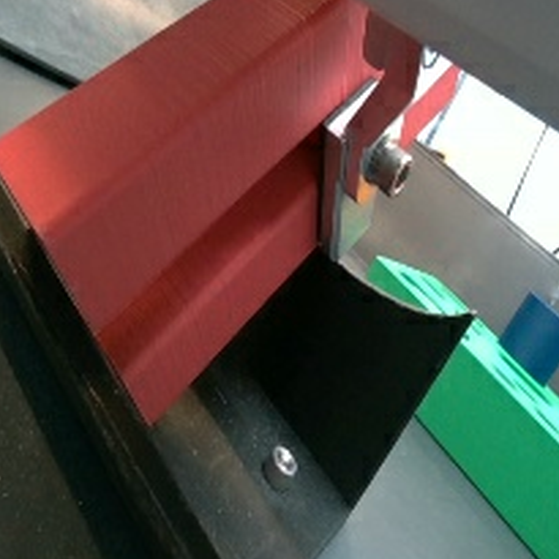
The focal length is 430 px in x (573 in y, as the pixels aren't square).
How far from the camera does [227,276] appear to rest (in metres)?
0.115

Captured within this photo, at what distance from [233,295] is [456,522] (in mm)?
169

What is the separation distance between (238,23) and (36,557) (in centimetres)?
9.9

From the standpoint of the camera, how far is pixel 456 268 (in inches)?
21.24

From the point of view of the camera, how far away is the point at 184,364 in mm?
113

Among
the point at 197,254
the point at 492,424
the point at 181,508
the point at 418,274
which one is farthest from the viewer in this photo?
the point at 418,274

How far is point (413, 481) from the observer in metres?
0.219

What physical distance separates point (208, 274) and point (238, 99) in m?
0.036

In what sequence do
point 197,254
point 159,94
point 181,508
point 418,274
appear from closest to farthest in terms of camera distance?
point 181,508 < point 159,94 < point 197,254 < point 418,274

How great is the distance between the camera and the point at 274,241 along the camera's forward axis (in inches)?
4.83

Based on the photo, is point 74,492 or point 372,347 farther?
point 372,347

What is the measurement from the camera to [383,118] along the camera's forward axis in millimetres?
112

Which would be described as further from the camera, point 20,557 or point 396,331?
point 396,331

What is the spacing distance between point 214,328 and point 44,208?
0.050 m

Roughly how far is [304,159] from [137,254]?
0.059 meters

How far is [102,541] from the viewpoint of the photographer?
98mm

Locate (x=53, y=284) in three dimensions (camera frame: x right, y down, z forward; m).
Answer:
(-0.044, 0.001, 0.083)

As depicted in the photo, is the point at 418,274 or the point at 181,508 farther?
the point at 418,274

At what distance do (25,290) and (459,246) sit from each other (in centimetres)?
54.0

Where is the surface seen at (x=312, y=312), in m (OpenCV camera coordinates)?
(0.013, 0.009, 0.162)

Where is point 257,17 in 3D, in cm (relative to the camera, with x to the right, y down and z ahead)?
(-0.5, -4.8, 10.3)

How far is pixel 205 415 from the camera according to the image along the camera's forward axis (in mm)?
139

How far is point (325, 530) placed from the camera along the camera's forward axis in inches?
5.42
